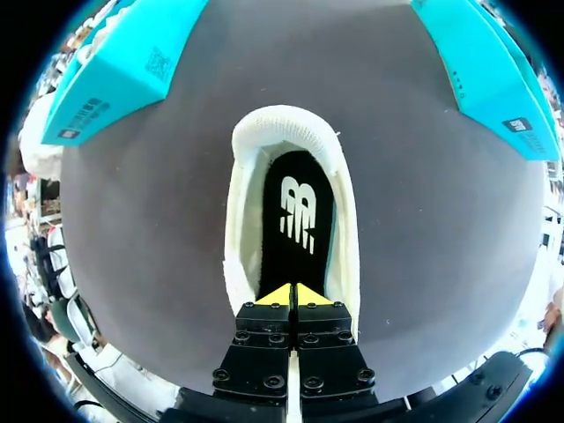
Q: Give me the range from the camera to the spot at pixel column 251, row 83. Give it in centimetres. Just the number.
A: 16.5
Q: So how far away from us is the spot at pixel column 440, row 157 in this picture? Give it in centimetres. Just the number.
A: 16.8
Q: Could you estimate how far the spot at pixel column 248, row 67 is from the camera? Give it in centimetres. Just the number.
A: 16.1
Q: How far off is the spot at pixel column 277, row 133 from whoever took this picture? Give it in centimetres. Just the number.
A: 6.6
Q: What is the distance between the camera and the spot at pixel column 137, row 257? Give it in centimetres. Just the number.
A: 20.3
Q: Are the camera and the spot at pixel column 439, row 184 separated by more than 30cm?
A: no
Q: Guess how far the spot at pixel column 186, row 241 is from the lens. Give it in centimetres. Just the number.
A: 19.4
